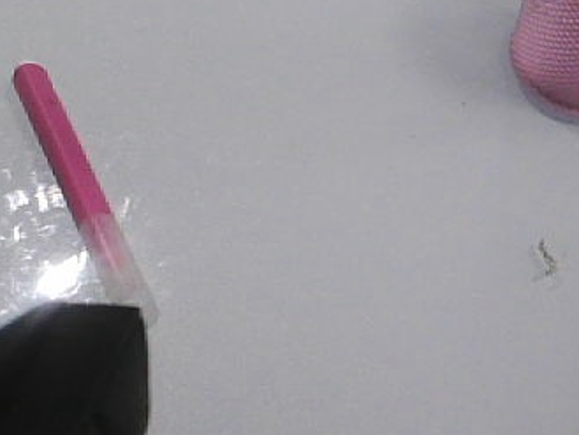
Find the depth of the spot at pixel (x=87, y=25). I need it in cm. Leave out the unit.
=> 45.1
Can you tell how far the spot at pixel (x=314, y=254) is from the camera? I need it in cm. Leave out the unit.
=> 37.7
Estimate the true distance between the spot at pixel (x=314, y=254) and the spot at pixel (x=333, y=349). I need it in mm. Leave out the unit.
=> 44
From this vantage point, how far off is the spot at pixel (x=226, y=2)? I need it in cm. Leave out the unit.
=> 45.5
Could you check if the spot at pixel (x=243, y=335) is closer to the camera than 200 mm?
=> no
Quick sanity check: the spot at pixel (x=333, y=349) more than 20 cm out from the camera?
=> yes
